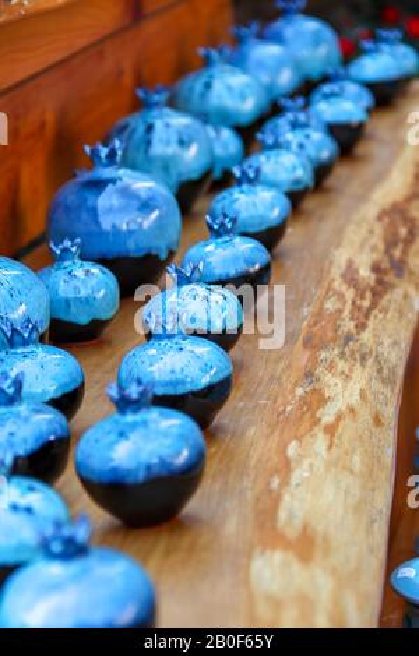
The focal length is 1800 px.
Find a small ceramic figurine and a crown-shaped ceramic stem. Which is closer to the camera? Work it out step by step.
Small ceramic figurine: at (118, 219), depth ≈ 146.7 cm
Crown-shaped ceramic stem: at (67, 539), depth ≈ 95.1 cm
Compare the depths: 95.1 < 146.7
Answer: crown-shaped ceramic stem
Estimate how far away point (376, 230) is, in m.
1.756
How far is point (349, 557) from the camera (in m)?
1.099
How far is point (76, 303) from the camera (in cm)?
136.6
